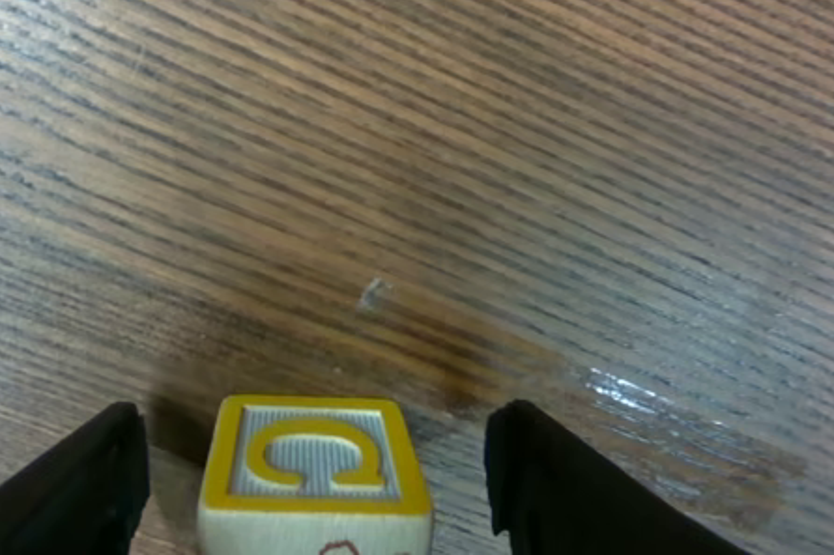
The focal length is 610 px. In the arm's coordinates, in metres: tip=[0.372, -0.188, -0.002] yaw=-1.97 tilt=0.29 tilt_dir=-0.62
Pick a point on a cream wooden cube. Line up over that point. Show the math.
Cream wooden cube: pixel (315, 490)
Going straight down, the gripper lands at: (322, 435)
Gap right in the image ≈ -0.002 m
Gap up in the image ≈ 0.001 m
Image right, in the arm's axes = (cos(yaw), sin(yaw)) = (cos(-1.97), sin(-1.97)) = (-0.389, -0.921)
Image up, in the arm's axes = (-sin(yaw), cos(yaw)) = (0.921, -0.389)
Move = gap right × image right + gap up × image up = -0.002 × (-0.389, -0.921) + 0.001 × (0.921, -0.389) = (0.002, 0.001) m
New position = tip + move = (0.372, -0.188) + (0.002, 0.001) = (0.374, -0.187) m
Length of the move = √(0.002² + 0.001²) = 0.002 m
Lined up to begin with (within 0.02 m)? 0.002 < 0.02, so yes
